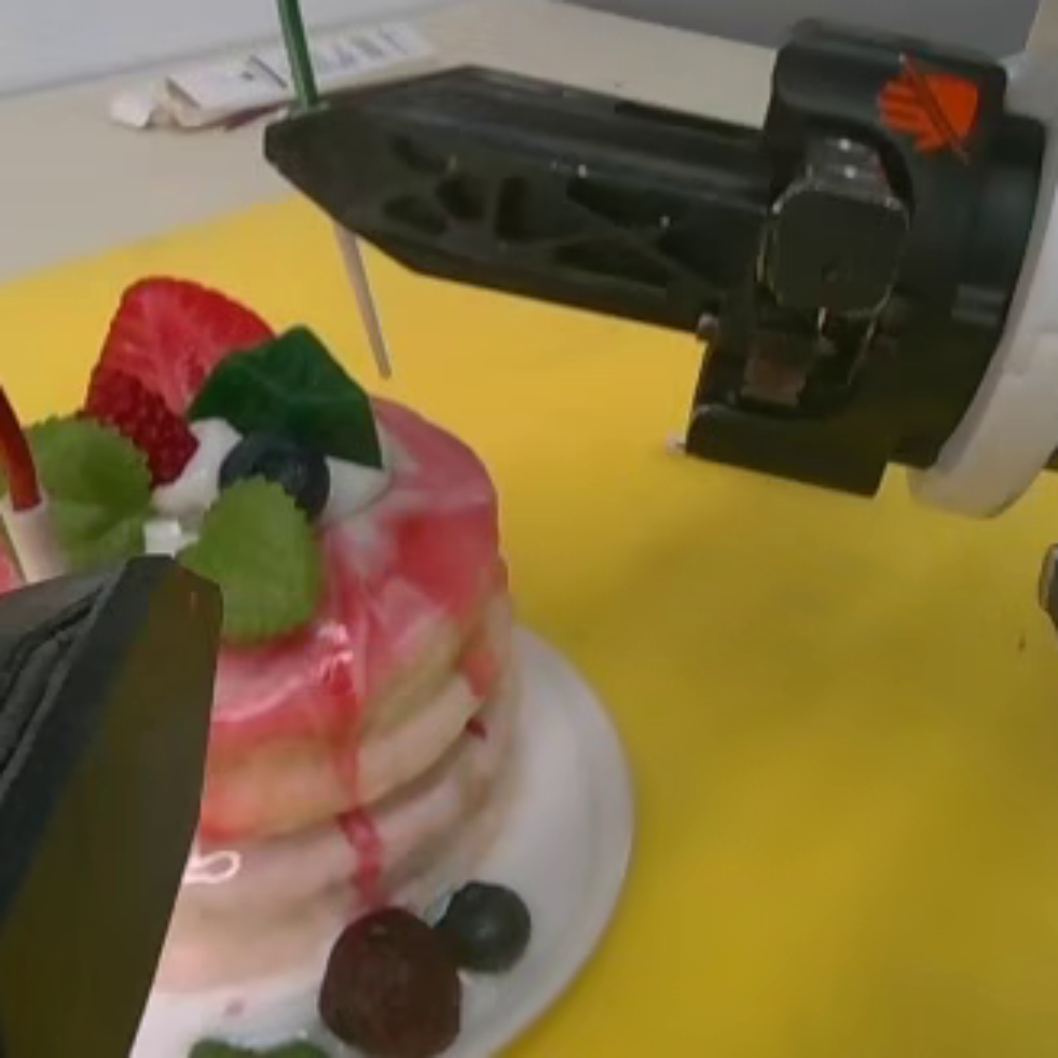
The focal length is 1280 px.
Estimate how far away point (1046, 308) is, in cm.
15.1
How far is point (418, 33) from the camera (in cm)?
79.1
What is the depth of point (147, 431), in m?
0.173
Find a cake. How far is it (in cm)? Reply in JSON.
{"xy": [357, 787], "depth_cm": 17.3}
